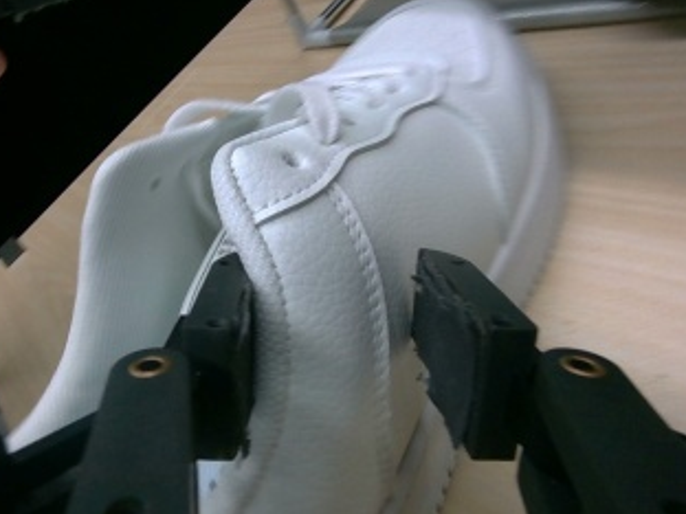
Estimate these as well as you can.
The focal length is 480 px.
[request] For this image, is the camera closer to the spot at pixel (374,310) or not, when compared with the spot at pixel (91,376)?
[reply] yep
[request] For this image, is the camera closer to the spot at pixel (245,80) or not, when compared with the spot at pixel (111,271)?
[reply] nope
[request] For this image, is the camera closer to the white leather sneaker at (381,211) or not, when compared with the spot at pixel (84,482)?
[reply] nope
